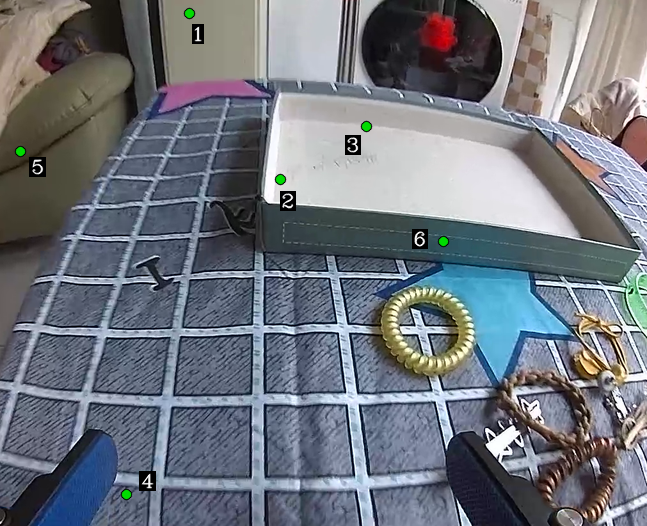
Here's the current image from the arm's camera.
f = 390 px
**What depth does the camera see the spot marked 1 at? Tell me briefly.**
About 85.2 cm.

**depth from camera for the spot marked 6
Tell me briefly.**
I'd estimate 23.1 cm.

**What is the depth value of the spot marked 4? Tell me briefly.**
Looks like 12.5 cm.

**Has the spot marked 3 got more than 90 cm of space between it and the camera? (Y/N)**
N

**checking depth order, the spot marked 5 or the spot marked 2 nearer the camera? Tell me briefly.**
The spot marked 2.

